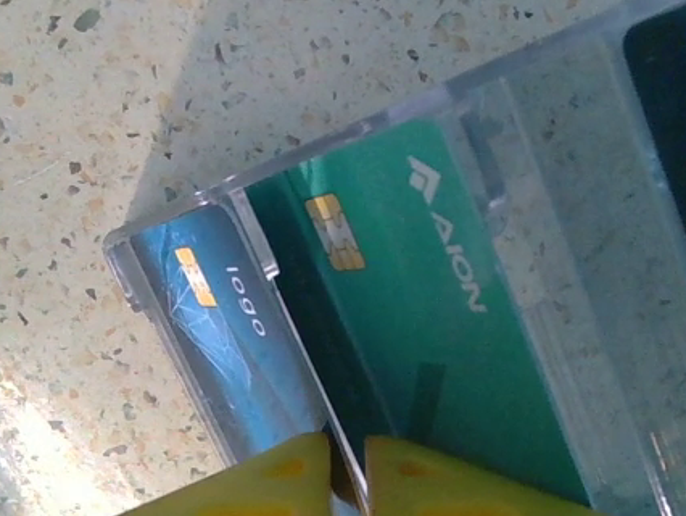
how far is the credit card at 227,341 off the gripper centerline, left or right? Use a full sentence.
The horizontal offset in the image from the tool tip to the credit card at 227,341 is 2.1 centimetres left.

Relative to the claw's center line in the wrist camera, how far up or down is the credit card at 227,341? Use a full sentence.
The end-effector-frame vertical offset from the gripper line to the credit card at 227,341 comes out to 0.7 centimetres up.

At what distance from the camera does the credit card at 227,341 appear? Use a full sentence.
The camera is separated from the credit card at 227,341 by 11.0 centimetres.

